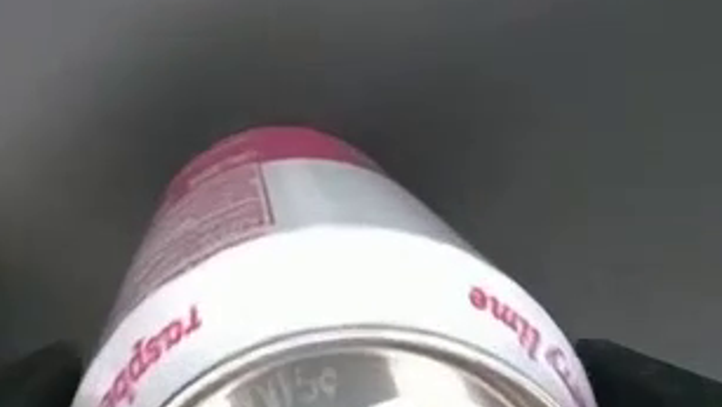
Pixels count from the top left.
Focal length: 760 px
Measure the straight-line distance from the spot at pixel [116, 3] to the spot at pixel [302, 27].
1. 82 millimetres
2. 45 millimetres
2. 45 millimetres
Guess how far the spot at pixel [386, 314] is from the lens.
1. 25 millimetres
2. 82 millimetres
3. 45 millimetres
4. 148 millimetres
2. 82 millimetres
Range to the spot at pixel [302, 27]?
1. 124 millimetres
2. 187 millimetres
2. 187 millimetres
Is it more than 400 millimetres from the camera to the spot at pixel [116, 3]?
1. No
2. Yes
1. No
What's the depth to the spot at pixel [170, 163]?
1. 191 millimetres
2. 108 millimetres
1. 191 millimetres
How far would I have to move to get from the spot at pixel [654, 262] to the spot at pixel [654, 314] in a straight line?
15 millimetres
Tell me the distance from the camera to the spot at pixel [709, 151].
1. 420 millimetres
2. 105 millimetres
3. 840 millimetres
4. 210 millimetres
4. 210 millimetres
